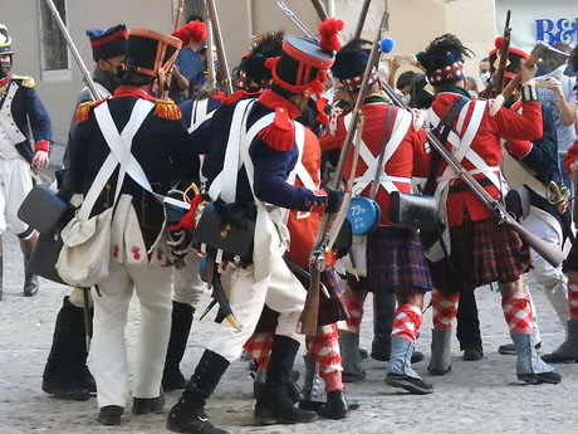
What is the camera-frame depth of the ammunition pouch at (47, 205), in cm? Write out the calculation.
Edges: (28, 192), (68, 219)
Actual size parallel to the image plane ≈ 23.7 cm
Size in pixels = √((68 - 28)² + (219 - 192)²) = 48 px
Focal length ≈ 2500 px
Distance = focal length × actual size / size in pixels = 2500 × 23.7 / 48 = 1234.4 cm
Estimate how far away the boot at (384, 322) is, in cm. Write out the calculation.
Edges: (384, 293), (381, 361)
Actual size parallel to the image plane ≈ 38.3 cm
Size in pixels = √((384 - 381)² + (361 - 293)²) = 68 px
Distance = focal length × actual size / size in pixels = 2500 × 38.3 / 68 = 1408.1 cm
